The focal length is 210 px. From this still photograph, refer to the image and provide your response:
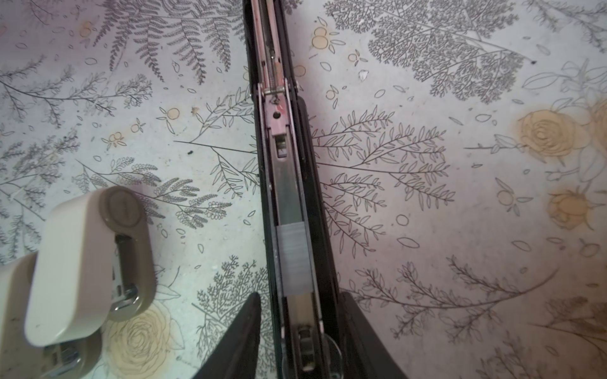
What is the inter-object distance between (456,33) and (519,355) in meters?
0.170

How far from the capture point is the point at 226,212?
127 mm

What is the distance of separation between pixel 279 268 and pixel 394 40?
14.9 centimetres

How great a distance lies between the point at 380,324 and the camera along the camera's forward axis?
108 millimetres

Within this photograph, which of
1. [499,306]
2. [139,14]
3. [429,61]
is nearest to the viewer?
[499,306]

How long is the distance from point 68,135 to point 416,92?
234 millimetres

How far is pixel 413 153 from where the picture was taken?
0.123m

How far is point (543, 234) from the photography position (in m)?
0.109

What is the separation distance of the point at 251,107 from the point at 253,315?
0.364 feet

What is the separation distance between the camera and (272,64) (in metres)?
0.111

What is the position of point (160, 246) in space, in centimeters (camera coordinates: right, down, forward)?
(-8.3, 3.5, 12.6)

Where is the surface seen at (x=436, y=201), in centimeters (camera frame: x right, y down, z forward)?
(7.5, 0.9, 11.7)

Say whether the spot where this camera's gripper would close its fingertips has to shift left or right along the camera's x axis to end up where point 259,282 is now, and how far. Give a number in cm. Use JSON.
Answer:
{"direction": "left", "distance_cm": 2.1}

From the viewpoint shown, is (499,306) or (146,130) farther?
(146,130)

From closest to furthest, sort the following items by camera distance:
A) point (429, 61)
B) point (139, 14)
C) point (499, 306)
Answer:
point (499, 306) < point (429, 61) < point (139, 14)

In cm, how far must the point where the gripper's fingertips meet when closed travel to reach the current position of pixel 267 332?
3.3

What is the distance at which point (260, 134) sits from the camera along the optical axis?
10.3 cm

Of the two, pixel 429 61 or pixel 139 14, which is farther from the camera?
pixel 139 14

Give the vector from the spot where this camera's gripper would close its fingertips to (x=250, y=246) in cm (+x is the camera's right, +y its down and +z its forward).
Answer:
(-2.7, -1.7, 2.7)

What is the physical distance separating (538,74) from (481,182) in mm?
73

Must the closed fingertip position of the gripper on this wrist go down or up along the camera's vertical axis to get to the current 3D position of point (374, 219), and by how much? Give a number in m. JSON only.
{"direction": "up", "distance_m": 0.032}

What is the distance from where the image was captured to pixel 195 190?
13.1 cm

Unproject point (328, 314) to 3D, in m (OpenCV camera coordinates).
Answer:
(0.011, 0.047, 0.082)

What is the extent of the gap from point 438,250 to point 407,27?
13.2cm

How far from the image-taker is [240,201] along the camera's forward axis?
12.7 cm

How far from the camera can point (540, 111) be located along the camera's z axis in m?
0.121

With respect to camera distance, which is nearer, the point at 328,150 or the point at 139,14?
the point at 328,150
